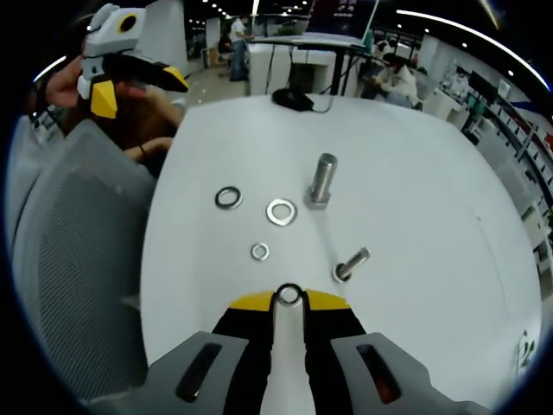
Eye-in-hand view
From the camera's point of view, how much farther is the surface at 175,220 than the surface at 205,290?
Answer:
4.3 centimeters
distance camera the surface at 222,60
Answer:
332.1 centimeters
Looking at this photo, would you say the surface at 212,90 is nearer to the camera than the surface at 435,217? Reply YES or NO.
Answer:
NO
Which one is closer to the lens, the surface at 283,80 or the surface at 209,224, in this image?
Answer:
The surface at 209,224
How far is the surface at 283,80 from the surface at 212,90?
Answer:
179.4 centimeters
